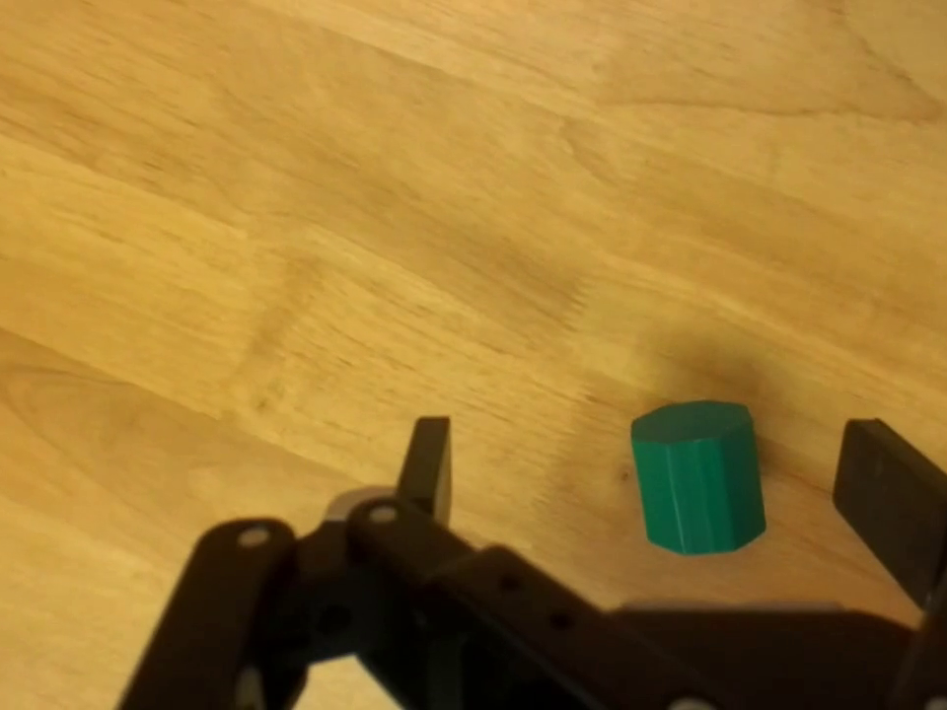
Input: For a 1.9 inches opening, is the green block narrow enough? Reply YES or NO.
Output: YES
